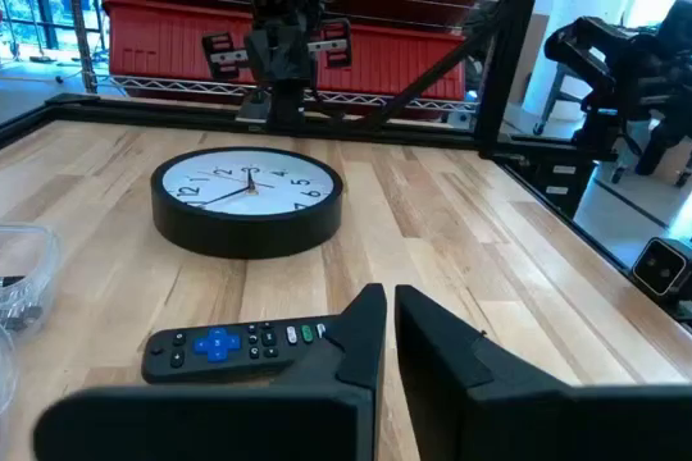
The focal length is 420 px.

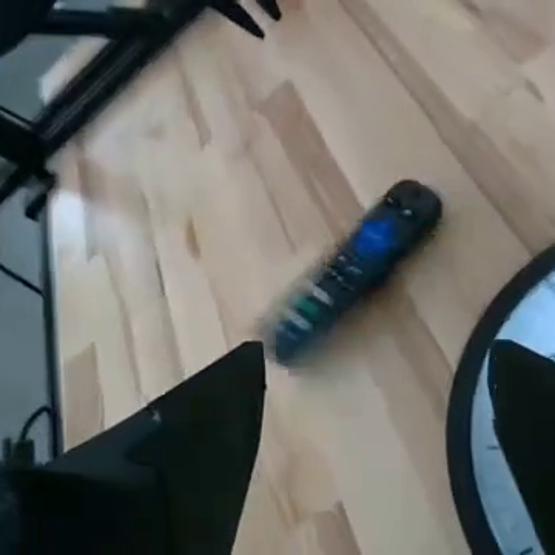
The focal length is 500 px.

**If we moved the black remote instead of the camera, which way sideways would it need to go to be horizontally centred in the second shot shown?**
left

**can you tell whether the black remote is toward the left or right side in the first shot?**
left

